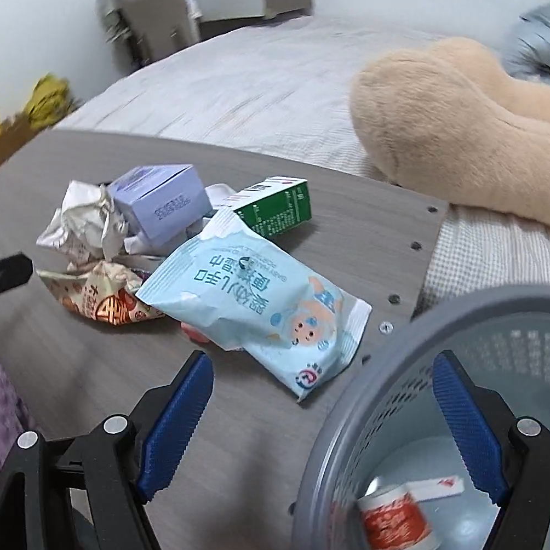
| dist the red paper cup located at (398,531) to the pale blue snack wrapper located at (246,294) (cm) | 26.8 |
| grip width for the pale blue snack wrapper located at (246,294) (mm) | 55 |
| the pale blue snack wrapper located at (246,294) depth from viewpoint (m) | 0.150 |
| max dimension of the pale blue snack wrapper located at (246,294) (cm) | 10.8 |
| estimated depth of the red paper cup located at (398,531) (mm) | 241 |
